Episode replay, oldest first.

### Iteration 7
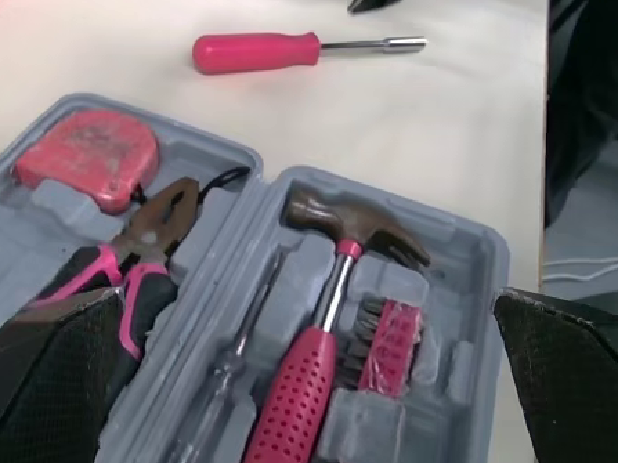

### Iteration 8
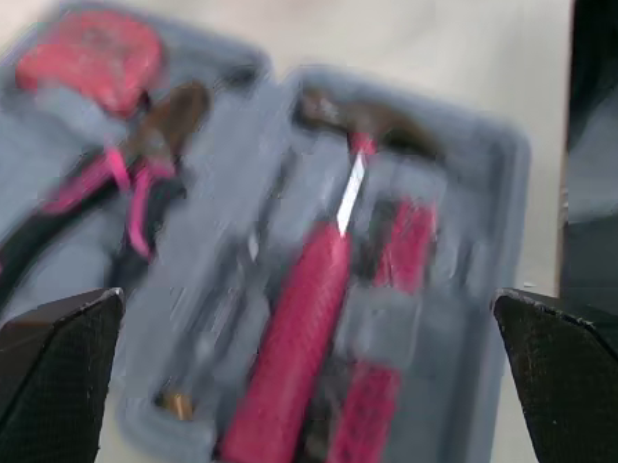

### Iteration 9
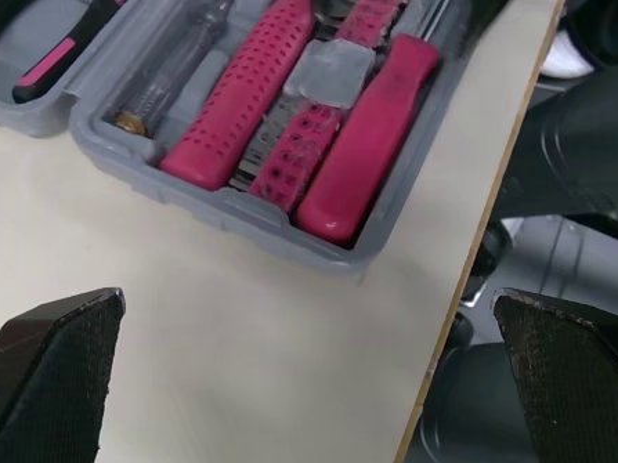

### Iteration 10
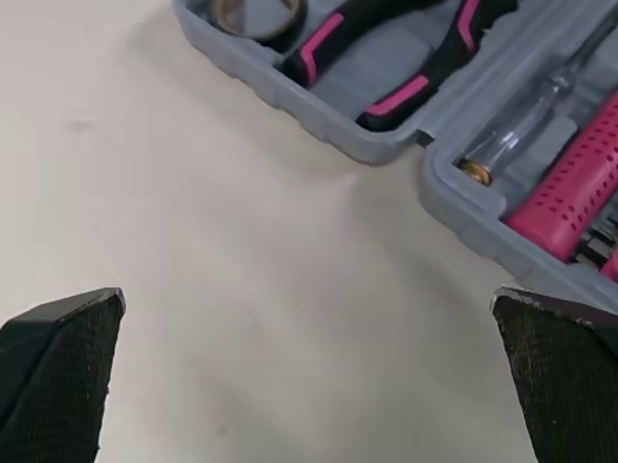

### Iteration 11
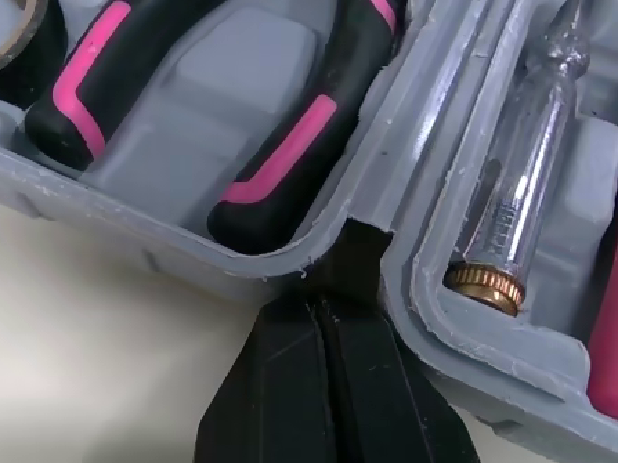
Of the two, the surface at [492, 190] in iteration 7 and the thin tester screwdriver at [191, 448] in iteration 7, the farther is the surface at [492, 190] in iteration 7.
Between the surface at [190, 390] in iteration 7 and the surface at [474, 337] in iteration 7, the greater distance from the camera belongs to the surface at [474, 337] in iteration 7.
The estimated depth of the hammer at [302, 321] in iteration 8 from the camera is 19.7 centimetres.
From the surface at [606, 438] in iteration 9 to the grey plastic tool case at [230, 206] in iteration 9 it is 13.0 centimetres.
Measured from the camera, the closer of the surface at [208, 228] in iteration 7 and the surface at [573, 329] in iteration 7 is the surface at [573, 329] in iteration 7.
